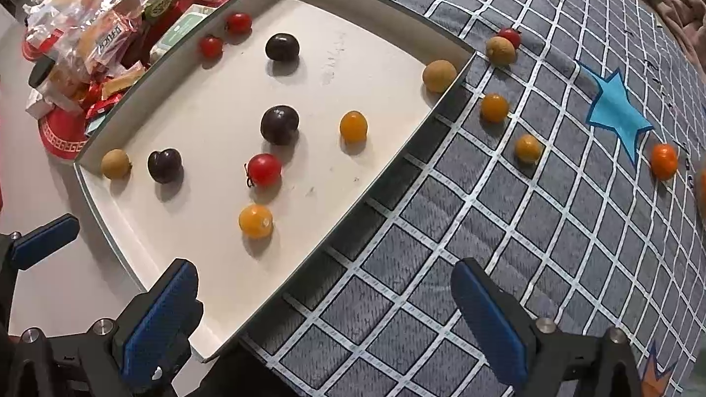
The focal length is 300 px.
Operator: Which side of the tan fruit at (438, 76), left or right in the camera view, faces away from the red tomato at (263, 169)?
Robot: right
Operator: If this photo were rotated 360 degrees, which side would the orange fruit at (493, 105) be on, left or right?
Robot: right
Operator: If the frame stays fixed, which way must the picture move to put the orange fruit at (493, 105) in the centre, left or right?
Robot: left
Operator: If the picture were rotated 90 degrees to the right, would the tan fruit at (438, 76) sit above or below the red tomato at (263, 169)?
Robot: below
